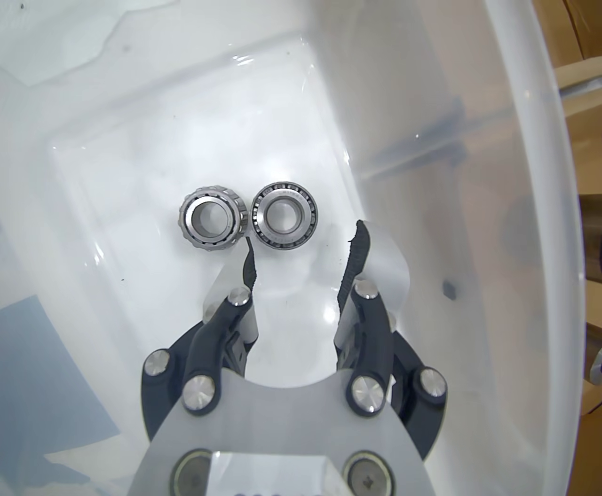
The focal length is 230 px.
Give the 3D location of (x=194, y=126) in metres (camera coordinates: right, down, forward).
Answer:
(-0.057, -0.065, 0.130)

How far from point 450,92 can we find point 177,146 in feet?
0.438

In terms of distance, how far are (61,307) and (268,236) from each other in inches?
5.78

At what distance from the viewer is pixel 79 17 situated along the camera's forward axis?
116 millimetres

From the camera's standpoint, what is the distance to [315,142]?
13.4 cm

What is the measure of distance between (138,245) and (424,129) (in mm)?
161

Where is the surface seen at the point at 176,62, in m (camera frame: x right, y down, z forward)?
(-0.066, -0.100, 0.123)

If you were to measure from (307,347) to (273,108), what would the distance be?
0.512 feet

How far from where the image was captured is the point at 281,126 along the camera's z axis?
0.132m

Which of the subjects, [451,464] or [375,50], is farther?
[451,464]

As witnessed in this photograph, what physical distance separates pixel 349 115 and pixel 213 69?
3.22 inches

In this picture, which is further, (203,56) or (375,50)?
(203,56)

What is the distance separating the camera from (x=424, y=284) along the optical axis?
11.6cm

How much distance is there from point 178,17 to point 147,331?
0.193 m

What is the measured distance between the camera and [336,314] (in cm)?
15.2

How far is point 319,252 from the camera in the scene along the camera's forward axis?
145 millimetres

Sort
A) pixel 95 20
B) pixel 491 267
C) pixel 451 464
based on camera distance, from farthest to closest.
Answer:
1. pixel 451 464
2. pixel 95 20
3. pixel 491 267

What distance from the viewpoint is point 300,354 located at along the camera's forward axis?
6.08 inches

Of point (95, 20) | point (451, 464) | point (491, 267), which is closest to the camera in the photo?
point (491, 267)

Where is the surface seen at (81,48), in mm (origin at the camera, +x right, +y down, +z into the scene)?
(-124, -112, 119)

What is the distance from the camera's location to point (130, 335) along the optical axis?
145 mm

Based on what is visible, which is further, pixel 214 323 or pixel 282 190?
pixel 282 190

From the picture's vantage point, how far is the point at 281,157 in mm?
135
